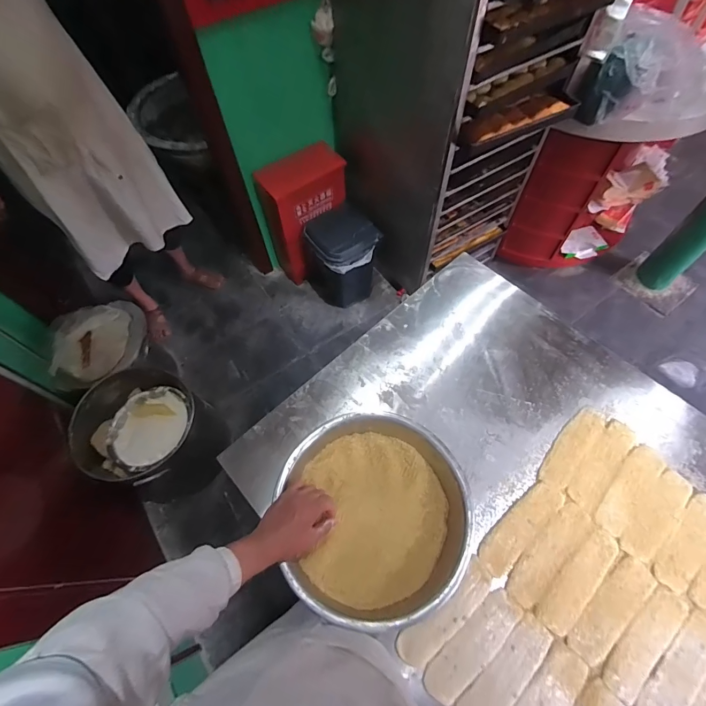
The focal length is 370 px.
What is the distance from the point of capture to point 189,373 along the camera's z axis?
1.786 m

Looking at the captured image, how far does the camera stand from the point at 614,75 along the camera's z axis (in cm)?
115.0

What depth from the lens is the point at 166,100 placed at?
5.912 feet

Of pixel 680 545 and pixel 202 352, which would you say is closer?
pixel 680 545

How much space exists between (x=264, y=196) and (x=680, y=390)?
2.027m

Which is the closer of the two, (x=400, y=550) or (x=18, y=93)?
(x=400, y=550)

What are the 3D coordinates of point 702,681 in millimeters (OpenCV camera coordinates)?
(545, 511, 578)

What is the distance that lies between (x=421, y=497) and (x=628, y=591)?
37.4 centimetres

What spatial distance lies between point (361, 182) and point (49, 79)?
1082 mm

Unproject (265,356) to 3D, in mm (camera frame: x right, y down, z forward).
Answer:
(-434, 17, 1829)

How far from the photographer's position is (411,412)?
0.806 metres

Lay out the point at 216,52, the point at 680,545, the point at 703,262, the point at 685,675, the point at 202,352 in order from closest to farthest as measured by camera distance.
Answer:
the point at 685,675 → the point at 680,545 → the point at 216,52 → the point at 202,352 → the point at 703,262

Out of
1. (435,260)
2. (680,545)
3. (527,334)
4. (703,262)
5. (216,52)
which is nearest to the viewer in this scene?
(680,545)

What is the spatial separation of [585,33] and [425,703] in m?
1.665

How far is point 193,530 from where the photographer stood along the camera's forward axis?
58.11 inches

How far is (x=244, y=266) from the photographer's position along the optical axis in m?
2.088

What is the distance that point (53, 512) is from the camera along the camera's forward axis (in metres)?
1.158

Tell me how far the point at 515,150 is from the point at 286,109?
0.880 m

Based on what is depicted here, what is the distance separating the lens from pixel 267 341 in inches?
73.90

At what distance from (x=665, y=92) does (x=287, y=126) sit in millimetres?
1304

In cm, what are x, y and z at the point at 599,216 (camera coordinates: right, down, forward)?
(139.6, -77.0, 209.7)

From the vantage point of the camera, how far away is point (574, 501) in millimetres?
707

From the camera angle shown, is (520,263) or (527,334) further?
(520,263)
